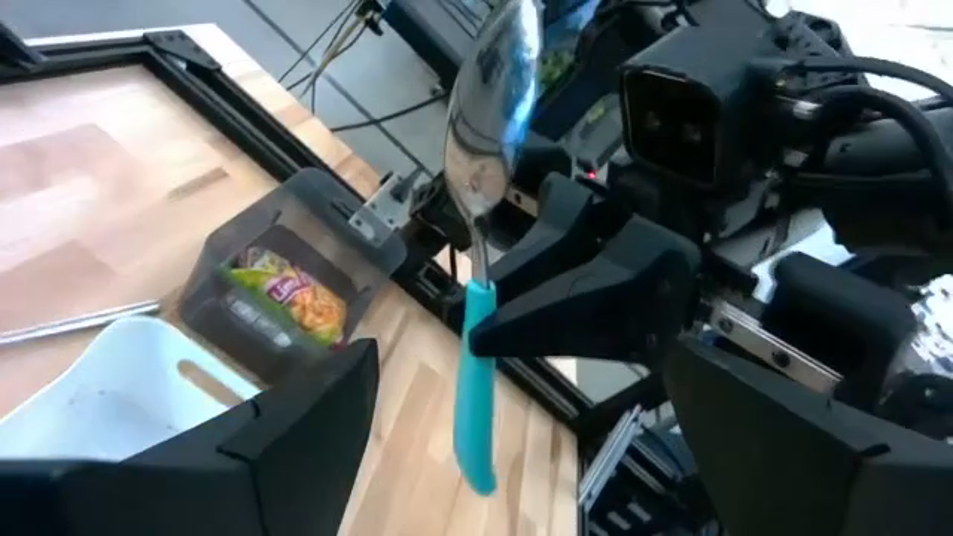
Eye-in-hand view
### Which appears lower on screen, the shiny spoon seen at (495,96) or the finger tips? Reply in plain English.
The finger tips are lower in the 2D image.

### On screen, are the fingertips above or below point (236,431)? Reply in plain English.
In the image, the fingertips are above point (236,431).

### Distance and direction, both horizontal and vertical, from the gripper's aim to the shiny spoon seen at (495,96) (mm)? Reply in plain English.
About 6mm to the left and 56mm up.

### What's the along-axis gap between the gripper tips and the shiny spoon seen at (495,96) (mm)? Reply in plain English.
Roughly 56mm.

